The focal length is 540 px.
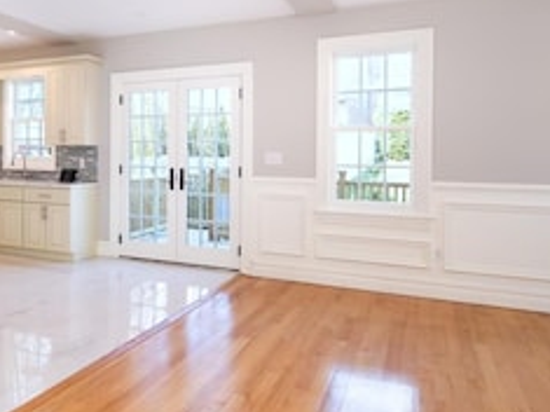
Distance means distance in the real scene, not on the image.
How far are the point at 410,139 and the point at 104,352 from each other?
3.57 m

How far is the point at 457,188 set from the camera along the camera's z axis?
5.50m

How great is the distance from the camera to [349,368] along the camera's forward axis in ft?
11.7

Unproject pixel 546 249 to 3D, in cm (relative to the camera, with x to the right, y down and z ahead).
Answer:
(206, 33, 539)

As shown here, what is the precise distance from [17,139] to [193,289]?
3457 millimetres

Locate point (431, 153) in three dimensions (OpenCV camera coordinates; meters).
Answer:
(1.27, -0.50, 5.53)

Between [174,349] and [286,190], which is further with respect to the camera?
[286,190]

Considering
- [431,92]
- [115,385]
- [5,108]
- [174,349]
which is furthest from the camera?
[5,108]

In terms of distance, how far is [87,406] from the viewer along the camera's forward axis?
2.56 meters

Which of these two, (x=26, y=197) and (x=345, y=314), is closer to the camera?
(x=345, y=314)

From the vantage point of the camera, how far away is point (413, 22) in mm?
5482

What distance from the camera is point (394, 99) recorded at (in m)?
5.66

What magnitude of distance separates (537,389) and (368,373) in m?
0.84

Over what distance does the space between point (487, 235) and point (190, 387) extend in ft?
11.1

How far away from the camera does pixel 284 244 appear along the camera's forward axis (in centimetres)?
590

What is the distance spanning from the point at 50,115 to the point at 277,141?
277 cm

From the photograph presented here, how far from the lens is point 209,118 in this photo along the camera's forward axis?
6.05 metres

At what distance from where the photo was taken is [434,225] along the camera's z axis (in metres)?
5.56

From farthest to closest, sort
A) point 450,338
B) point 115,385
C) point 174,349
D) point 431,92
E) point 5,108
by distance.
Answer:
point 5,108 → point 431,92 → point 450,338 → point 174,349 → point 115,385

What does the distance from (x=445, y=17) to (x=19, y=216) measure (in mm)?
4931

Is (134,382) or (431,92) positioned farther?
(431,92)

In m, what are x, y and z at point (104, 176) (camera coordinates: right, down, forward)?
(-2.13, -0.36, 6.33)

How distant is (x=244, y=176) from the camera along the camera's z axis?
5.97 meters
